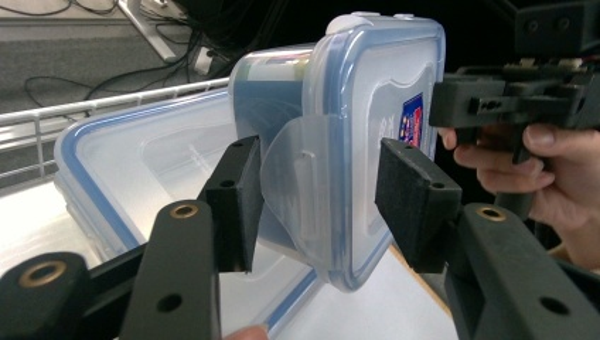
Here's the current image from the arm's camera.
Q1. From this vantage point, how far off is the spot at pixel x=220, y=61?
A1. Approx. 176.2 cm.

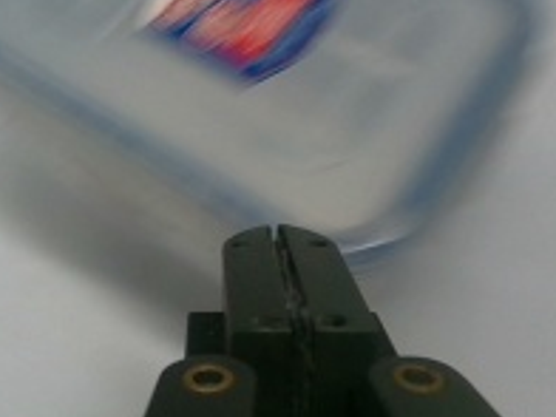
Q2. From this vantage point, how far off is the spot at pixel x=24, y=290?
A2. Approx. 16.9 cm.

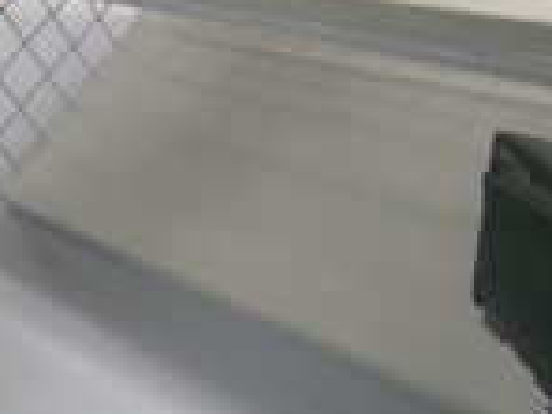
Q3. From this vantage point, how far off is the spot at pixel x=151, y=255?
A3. Approx. 38.4 cm.

